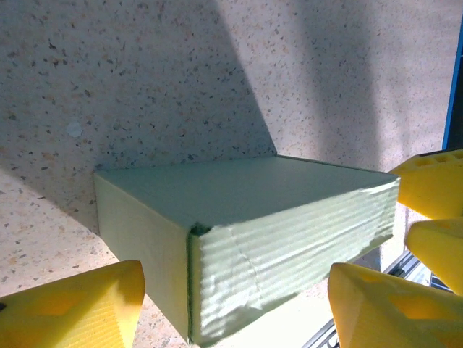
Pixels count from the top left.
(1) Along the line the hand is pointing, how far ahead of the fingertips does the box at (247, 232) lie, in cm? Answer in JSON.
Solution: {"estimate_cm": 0.6}
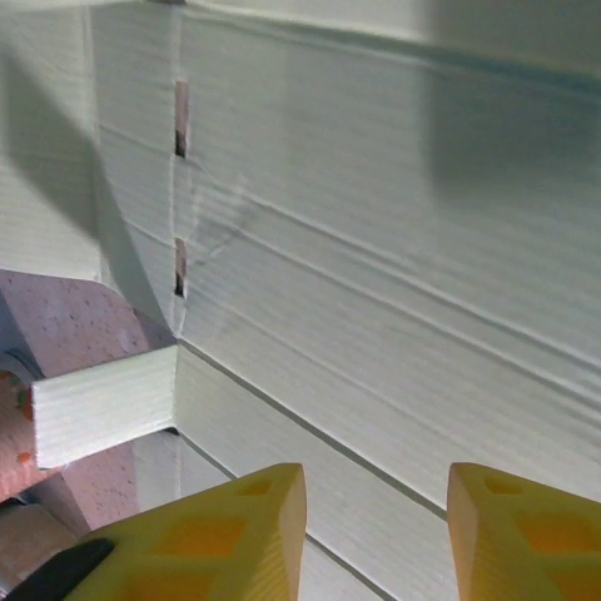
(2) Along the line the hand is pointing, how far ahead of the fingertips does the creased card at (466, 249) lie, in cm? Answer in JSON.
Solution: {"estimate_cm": 2.7}
